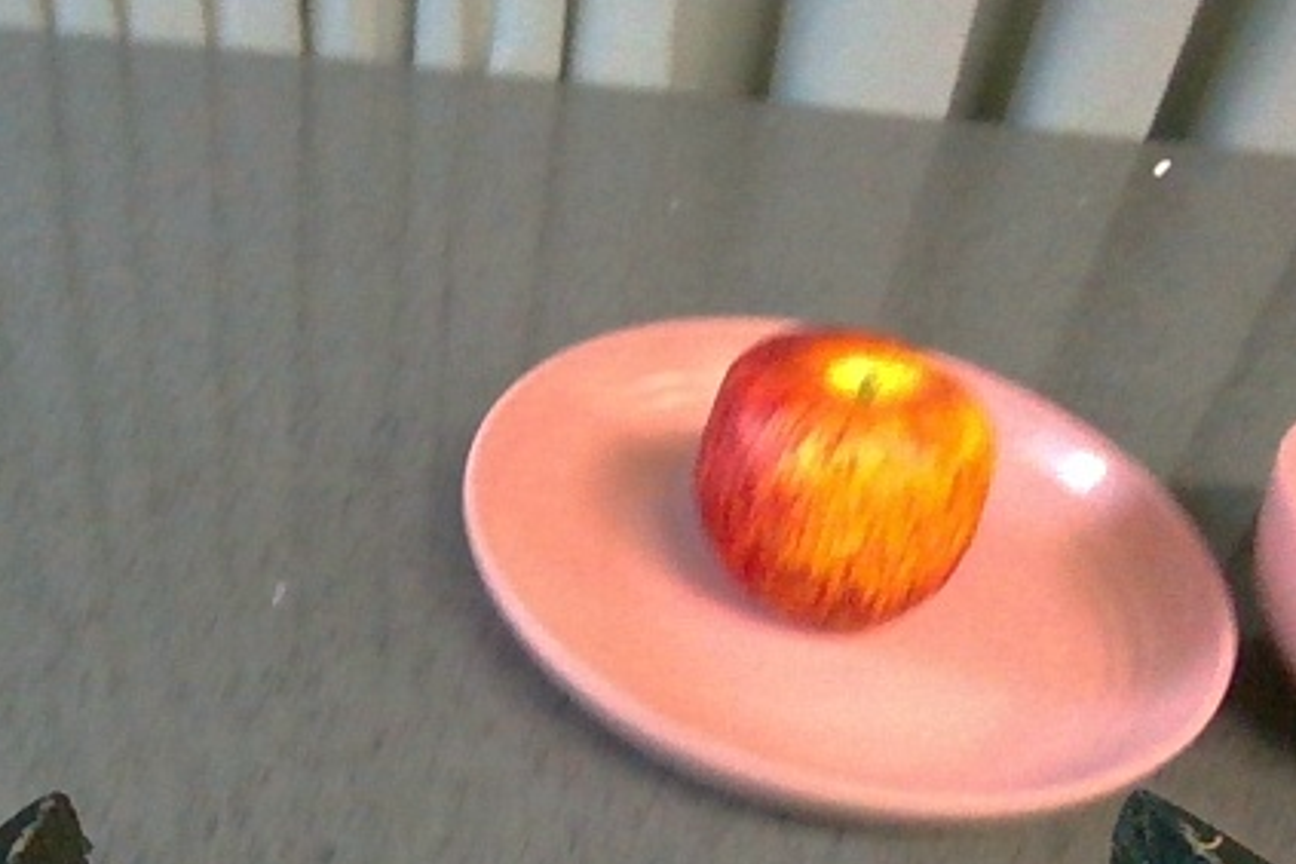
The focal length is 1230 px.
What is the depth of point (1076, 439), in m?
0.35
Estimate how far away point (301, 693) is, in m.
0.29
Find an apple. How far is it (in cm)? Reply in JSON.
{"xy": [847, 473], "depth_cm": 27.5}
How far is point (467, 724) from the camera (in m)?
0.29
